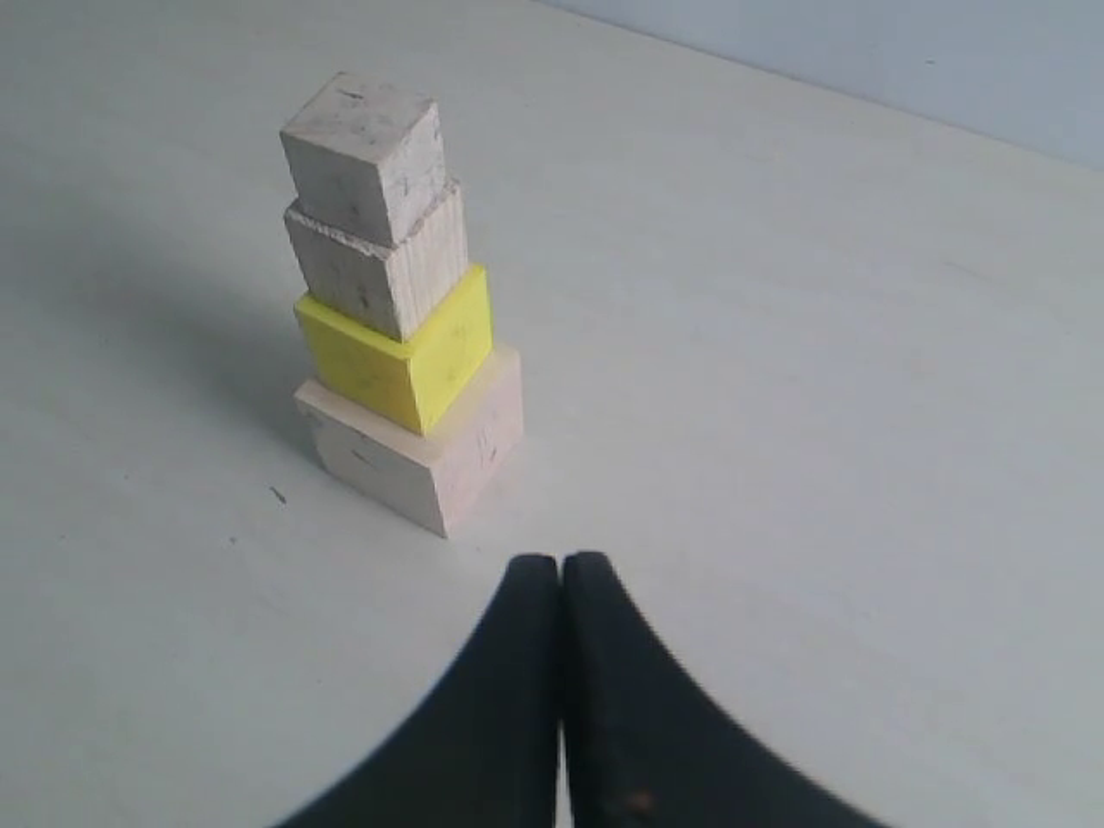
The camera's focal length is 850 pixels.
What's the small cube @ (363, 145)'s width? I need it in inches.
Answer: Close to 2.3 inches.
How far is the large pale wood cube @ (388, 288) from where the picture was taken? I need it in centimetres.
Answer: 32.3 centimetres or so.
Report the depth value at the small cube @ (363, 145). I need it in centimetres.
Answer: About 28.8 centimetres from the camera.
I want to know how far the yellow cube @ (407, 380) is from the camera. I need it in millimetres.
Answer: It's roughly 359 millimetres from the lens.
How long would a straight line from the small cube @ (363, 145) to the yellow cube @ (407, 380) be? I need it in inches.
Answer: That's roughly 4.2 inches.
